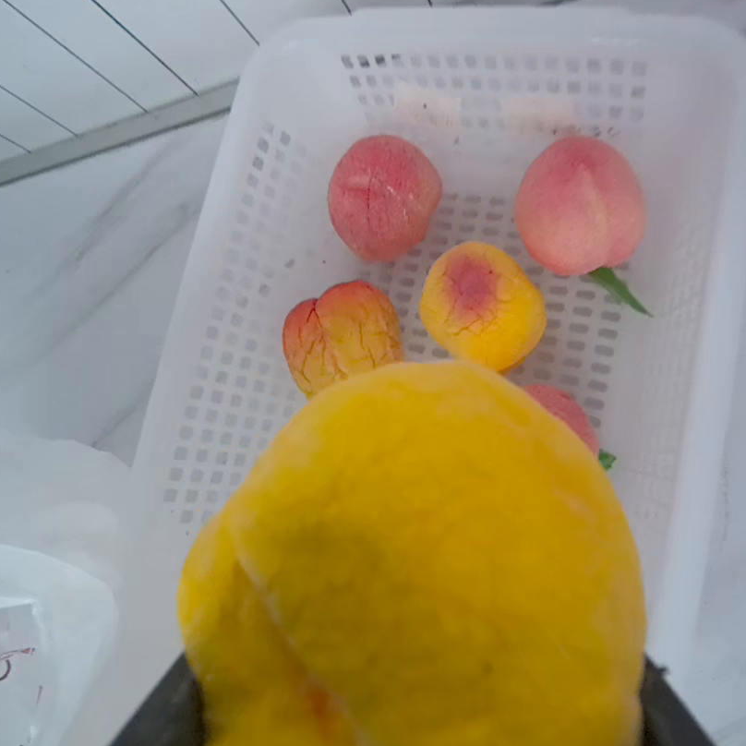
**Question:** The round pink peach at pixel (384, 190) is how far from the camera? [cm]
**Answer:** 36.2 cm

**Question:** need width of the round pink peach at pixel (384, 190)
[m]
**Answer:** 0.068 m

